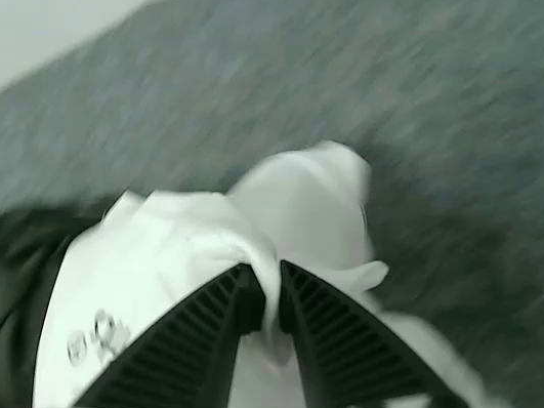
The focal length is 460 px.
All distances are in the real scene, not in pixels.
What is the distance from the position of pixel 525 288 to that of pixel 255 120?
206 millimetres

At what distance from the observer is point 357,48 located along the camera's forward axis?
1.085ft

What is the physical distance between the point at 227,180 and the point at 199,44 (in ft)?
0.445

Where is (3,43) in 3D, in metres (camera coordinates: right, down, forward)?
(-0.249, -0.149, 0.438)

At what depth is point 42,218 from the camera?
320mm

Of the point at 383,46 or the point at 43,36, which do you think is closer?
the point at 383,46

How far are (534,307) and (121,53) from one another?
380 mm

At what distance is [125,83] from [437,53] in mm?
259

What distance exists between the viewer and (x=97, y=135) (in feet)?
1.296

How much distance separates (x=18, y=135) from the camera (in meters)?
0.433

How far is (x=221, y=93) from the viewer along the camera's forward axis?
362mm

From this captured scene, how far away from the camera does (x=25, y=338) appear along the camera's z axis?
262 mm

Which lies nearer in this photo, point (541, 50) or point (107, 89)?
point (541, 50)

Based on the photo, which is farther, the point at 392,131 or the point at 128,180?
the point at 128,180

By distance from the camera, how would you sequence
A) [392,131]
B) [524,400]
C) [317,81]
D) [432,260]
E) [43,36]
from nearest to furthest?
[524,400], [432,260], [392,131], [317,81], [43,36]

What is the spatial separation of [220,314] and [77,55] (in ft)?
1.354

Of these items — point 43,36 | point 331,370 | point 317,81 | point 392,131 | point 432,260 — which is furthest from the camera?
point 43,36

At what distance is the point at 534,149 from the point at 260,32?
8.71 inches

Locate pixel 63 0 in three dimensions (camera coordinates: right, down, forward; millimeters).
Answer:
(-187, -182, 421)

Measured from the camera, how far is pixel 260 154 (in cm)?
32.8

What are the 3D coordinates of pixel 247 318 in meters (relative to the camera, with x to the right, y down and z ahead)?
(-0.006, 0.029, 0.119)

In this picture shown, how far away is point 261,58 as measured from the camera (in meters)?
0.360

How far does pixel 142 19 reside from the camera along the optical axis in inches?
16.86
